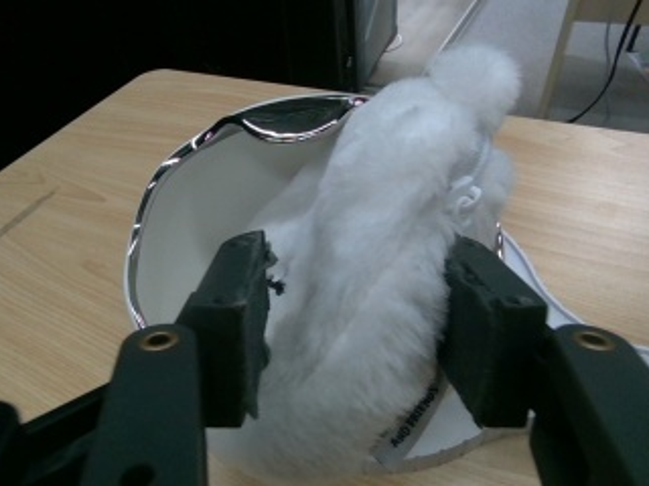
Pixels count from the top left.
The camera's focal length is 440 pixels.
**Question:** am i right that the white bowl seen at (x=179, y=203) is further from camera than the white fluffy plush seen at (x=372, y=252)
(yes/no)
**Answer:** Yes.

**Question:** By how much does the camera's distance to the surface at (x=609, y=308) exceed its distance to the surface at (x=406, y=181)?
**Answer:** Roughly 5.4 inches.

**Question:** is the camera less than 4 inches away from the surface at (x=550, y=377)
(yes/no)
**Answer:** Yes.

**Question:** From the camera's viewpoint, is the surface at (x=597, y=134) closer in than the surface at (x=1, y=304)? (yes/no)
**Answer:** No.

